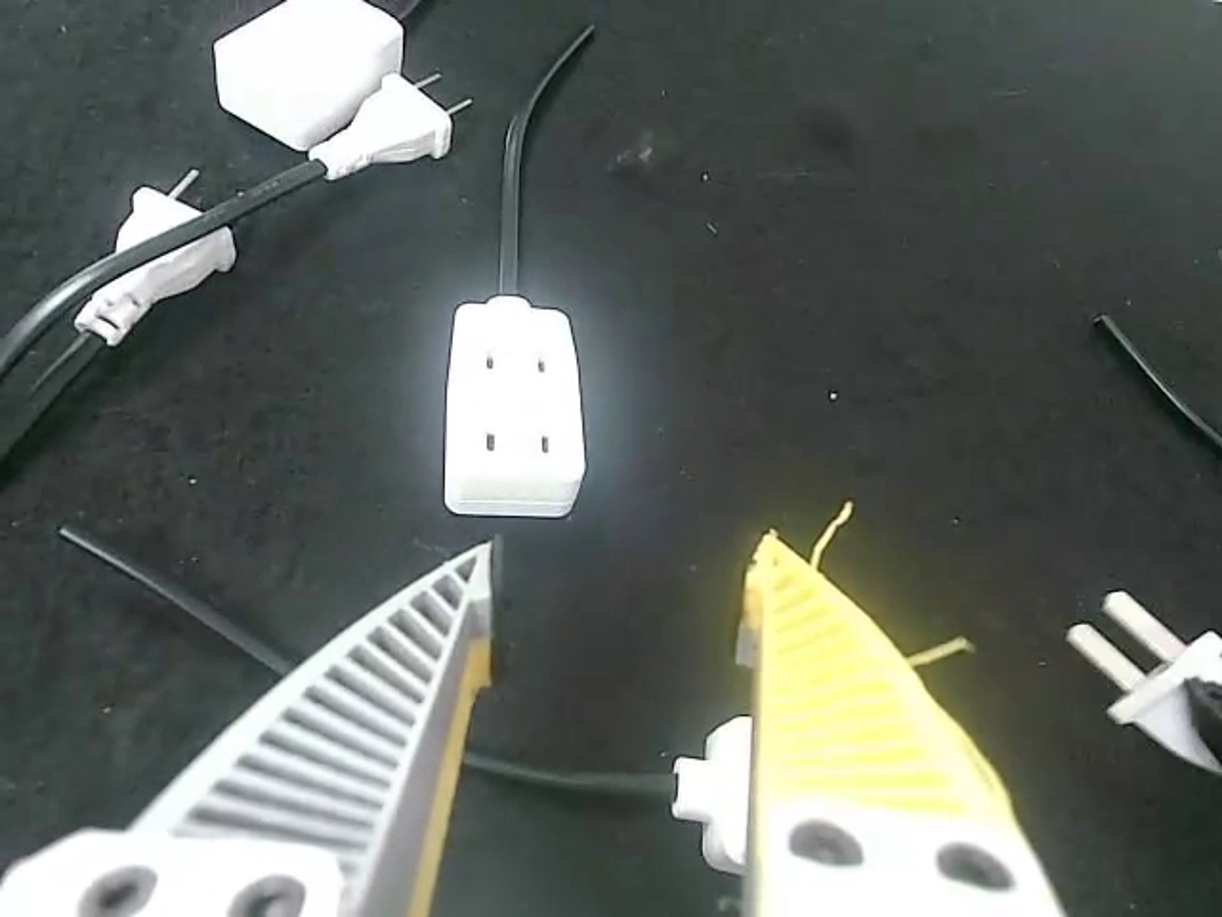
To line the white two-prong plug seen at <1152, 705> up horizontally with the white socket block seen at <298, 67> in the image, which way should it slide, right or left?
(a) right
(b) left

b

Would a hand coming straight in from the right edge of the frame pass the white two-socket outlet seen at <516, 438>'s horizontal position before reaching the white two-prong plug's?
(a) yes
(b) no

b

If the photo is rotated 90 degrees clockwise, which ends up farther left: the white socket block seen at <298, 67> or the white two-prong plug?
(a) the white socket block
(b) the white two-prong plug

b

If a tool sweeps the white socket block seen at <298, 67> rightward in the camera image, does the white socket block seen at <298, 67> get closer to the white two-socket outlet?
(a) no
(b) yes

b

